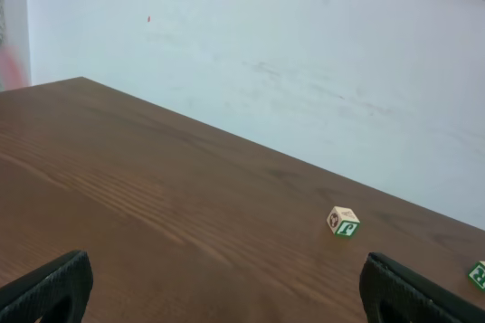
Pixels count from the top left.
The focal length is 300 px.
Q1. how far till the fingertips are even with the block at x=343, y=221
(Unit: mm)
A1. 265 millimetres

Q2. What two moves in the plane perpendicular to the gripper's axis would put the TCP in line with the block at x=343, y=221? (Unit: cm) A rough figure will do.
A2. 17 centimetres to the right; 18 centimetres down

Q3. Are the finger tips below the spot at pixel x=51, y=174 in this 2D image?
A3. yes

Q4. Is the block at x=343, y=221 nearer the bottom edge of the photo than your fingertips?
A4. no

